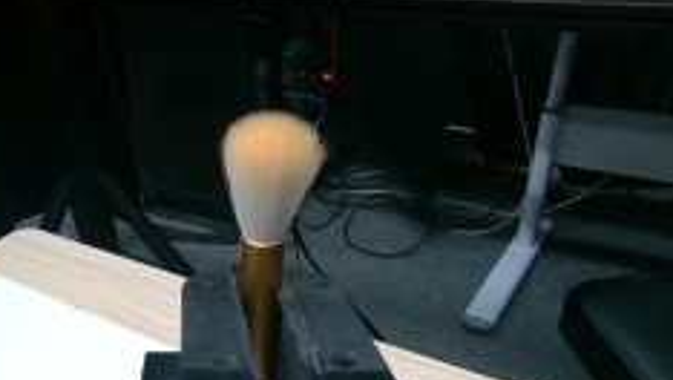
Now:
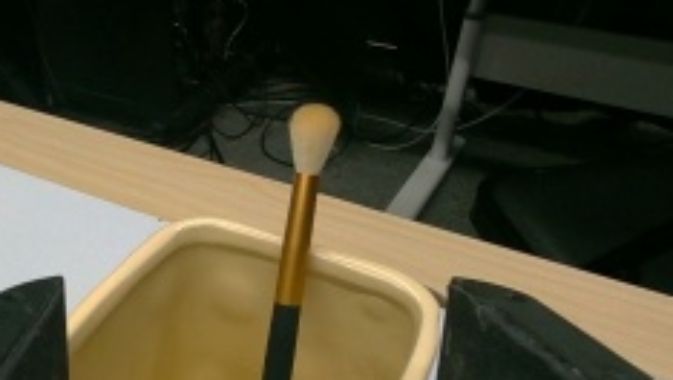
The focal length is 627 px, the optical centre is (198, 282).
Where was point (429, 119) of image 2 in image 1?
[514, 202]
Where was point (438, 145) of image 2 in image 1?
[524, 231]
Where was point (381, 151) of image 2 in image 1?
[465, 236]
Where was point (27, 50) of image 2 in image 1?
[124, 160]
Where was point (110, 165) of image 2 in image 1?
hidden
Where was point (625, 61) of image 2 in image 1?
out of view
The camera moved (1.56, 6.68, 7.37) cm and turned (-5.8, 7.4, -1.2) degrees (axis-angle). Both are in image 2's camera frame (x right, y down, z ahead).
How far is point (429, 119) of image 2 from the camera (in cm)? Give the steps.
Match in image 1: (514, 202)
Lens distortion: small
Without the rotation = (514, 202) rotated by (5.8, -7.4, 1.2) degrees = (425, 148)
Disparity in y = 148 - 119 = 29 px
Pixels from centre = 148 - 282 = -134 px
Depth = (focal length * move down - pixels from centre * move ahead) / disparity = (627 * 6.68 - (-134) * 7.37) / 29 = (4188.36 - (-987.58)) / 29 = 5175.94 / 29 = 178.5 cm
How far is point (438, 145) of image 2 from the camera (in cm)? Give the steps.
Match in image 1: (524, 231)
Lens distortion: small
Without the rotation = (524, 231) rotated by (5.8, -7.4, 1.2) degrees = (432, 177)
Disparity in y = 177 - 145 = 32 px
Pixels from centre = 177 - 282 = -105 px
Depth = (focal length * move down - pixels from centre * move ahead) / disparity = (627 * 6.68 - (-105) * 7.37) / 32 = (4188.36 - (-773.85)) / 32 = 4962.21 / 32 = 155.1 cm
